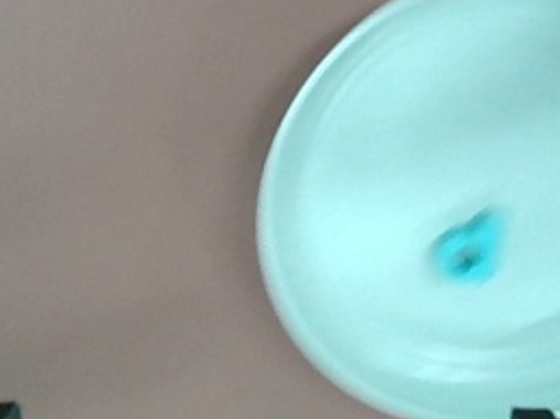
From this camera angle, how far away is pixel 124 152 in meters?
0.34

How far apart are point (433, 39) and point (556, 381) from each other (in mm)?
160

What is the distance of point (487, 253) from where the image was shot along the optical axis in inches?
13.87

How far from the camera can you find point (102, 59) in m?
0.33

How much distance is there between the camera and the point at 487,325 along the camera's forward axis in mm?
370

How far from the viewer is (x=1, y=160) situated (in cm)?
34.7

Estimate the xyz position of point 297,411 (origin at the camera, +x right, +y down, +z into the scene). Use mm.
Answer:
(9, 92, 399)

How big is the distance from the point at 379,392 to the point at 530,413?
0.740 feet

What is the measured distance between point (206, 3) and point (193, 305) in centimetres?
13.4

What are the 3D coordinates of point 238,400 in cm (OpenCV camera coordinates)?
(-1.8, 8.7, 39.6)

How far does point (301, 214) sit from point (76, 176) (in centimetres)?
9.4

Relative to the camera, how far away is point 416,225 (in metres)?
0.35

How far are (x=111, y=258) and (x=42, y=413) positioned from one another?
0.09 meters

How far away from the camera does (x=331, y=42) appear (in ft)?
1.06

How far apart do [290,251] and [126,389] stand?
0.11 metres

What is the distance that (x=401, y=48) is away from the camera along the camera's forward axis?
0.32 m

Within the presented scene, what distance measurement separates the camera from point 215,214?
0.36 m

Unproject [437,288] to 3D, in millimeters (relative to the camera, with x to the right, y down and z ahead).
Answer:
(69, 34, 365)
